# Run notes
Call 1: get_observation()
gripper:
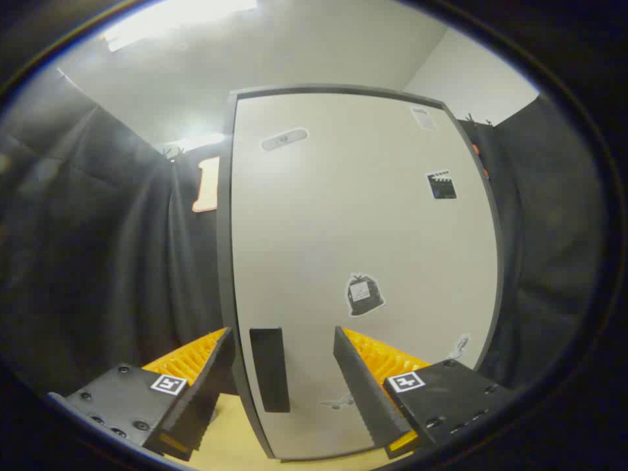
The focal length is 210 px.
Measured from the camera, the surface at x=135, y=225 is 0.539 m away.
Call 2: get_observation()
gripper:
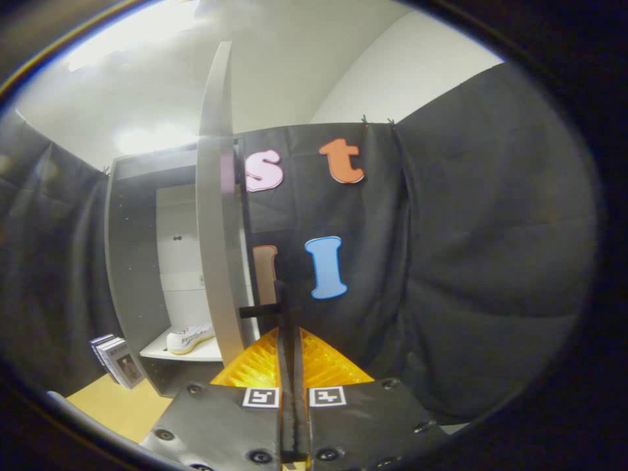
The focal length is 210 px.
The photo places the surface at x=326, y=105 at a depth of 1.979 m.
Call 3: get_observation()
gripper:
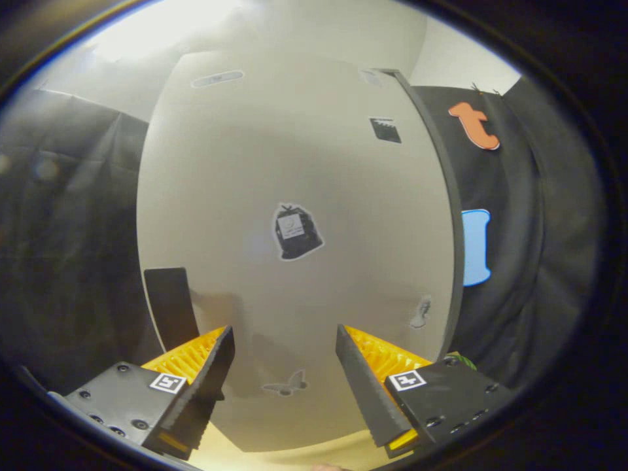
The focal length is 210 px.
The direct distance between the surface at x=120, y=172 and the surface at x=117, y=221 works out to 0.197 m.
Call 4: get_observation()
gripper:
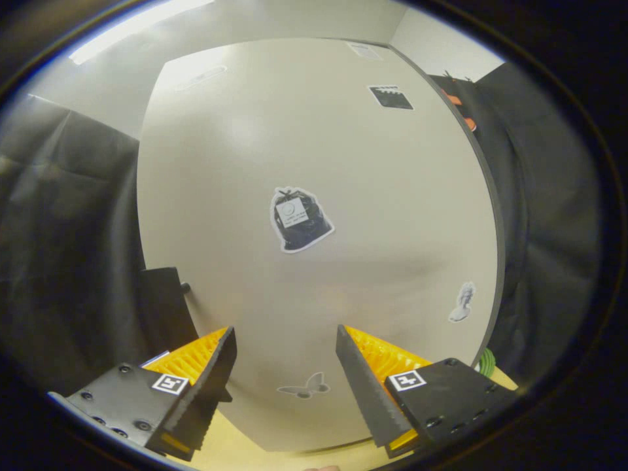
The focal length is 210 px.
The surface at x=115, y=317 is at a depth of 0.385 m.
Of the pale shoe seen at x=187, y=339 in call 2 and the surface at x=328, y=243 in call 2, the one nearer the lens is the pale shoe seen at x=187, y=339 in call 2.
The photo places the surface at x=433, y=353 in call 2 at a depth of 0.688 m.
